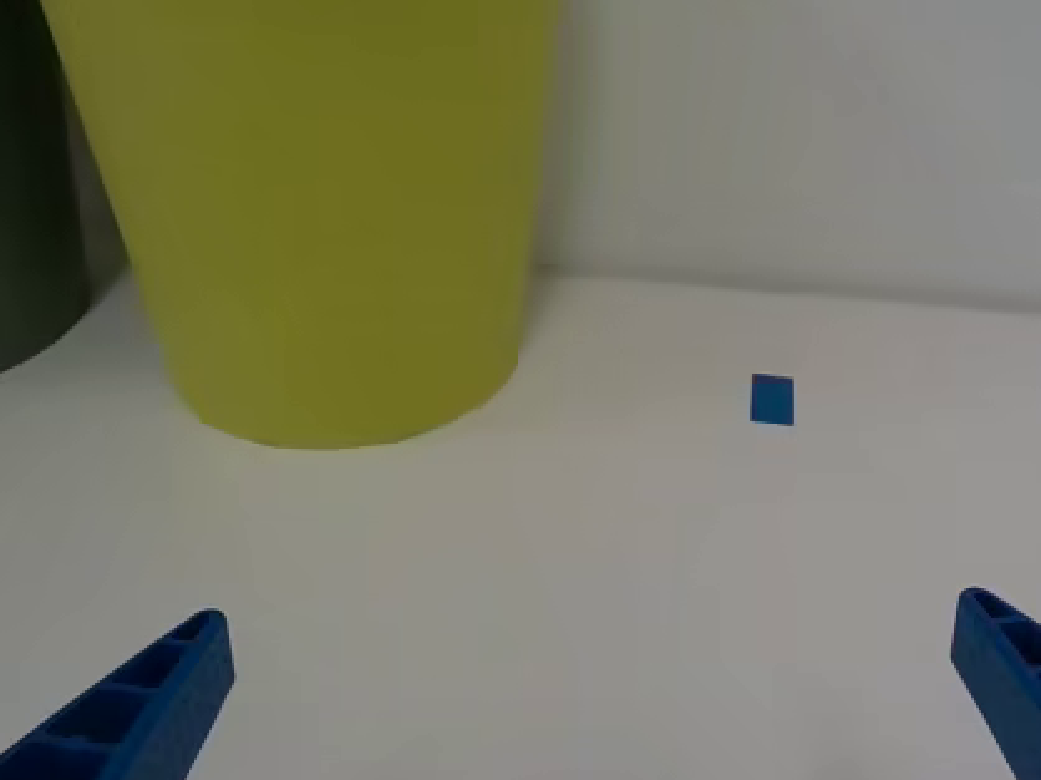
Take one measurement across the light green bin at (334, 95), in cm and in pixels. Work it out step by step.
True span ≈ 16.5 cm
Edges: (77, 108), (548, 120)
Span in the image = sqrt((548 - 77)^2 + (120 - 108)^2) = 471 px
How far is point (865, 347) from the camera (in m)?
0.477
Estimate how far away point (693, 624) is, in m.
0.319
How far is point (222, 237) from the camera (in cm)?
33.4
